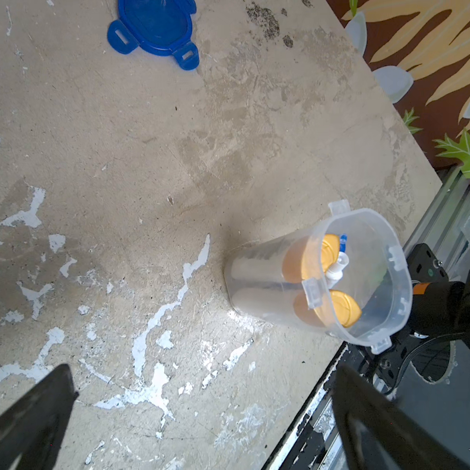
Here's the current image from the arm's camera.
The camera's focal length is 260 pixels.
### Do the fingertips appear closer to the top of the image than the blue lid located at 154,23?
no

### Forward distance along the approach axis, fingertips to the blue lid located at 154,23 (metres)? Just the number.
0.308

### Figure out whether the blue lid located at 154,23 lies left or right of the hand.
left

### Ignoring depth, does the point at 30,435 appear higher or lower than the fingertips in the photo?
lower

